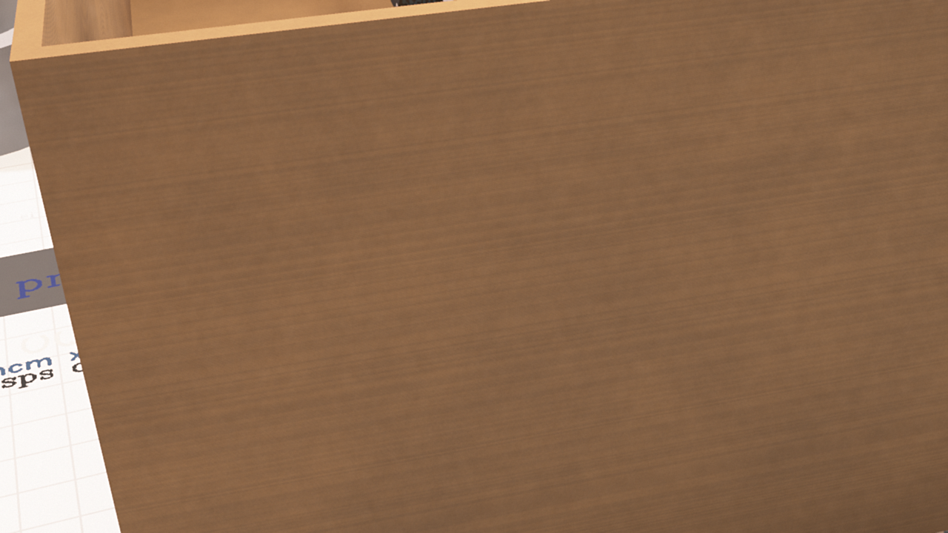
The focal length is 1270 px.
point (563, 373) depth (centimetres): 29
point (672, 393) depth (centimetres): 30
point (837, 467) depth (centimetres): 33
